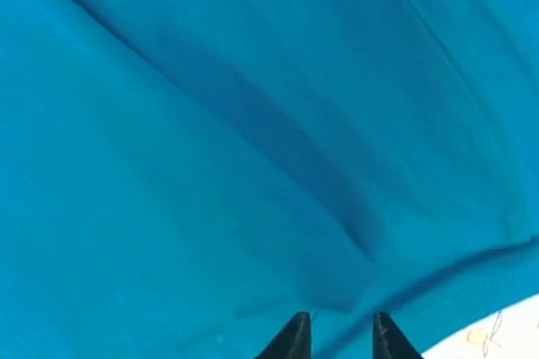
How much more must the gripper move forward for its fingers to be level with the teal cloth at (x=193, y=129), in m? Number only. 0.047
